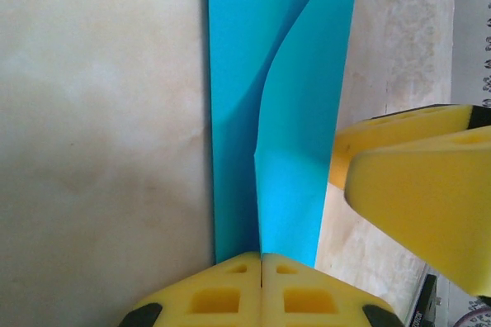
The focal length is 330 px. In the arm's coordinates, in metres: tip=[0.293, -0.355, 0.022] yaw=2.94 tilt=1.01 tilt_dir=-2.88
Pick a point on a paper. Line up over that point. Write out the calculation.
Paper: pixel (281, 10)
Spot straight below the gripper: (237, 262)
Error right in the image ~ 0.013 m
Error up in the image ~ 0.077 m
Image right, in the arm's axes = (cos(yaw), sin(yaw)) = (cos(2.94), sin(2.94)) = (-0.980, 0.200)
Image up, in the arm's axes = (-sin(yaw), cos(yaw)) = (-0.200, -0.980)
Move = error right * image right + error up * image up = 0.013 * (-0.980, 0.200) + 0.077 * (-0.200, -0.980) = (-0.028, -0.073) m
Target = tip + move = (0.293, -0.355) + (-0.028, -0.073) = (0.265, -0.428) m
Distance to move = sqrt((-0.028)**2 + (-0.073)**2) = 0.078 m
Lined up to begin with (within 0.02 m)? 0.078 >= 0.02, so no
